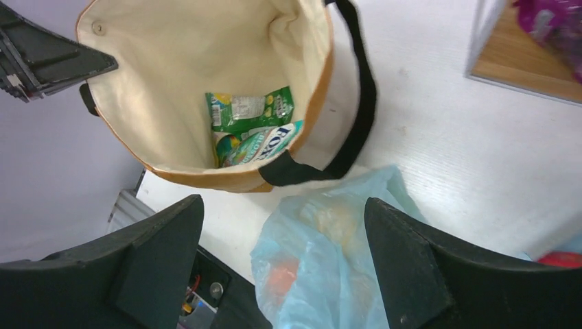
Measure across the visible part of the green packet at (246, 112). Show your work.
Physical size ≈ 14.5 cm
Edge pixels: (211, 115), (293, 109)
Size in pixels = sqrt((293 - 211)^2 + (115 - 109)^2) = 82 px
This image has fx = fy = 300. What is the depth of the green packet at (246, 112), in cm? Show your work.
Distance = focal length * physical size / size in pixels = 300 * 14.5 / 82 = 53.0 cm
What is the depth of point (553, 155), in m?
0.380
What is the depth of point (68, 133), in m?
0.597
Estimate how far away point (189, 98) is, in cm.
44.5
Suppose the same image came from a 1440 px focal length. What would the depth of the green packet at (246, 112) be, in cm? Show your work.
Distance = focal length * physical size / size in pixels = 1440 * 14.5 / 82 = 254.6 cm
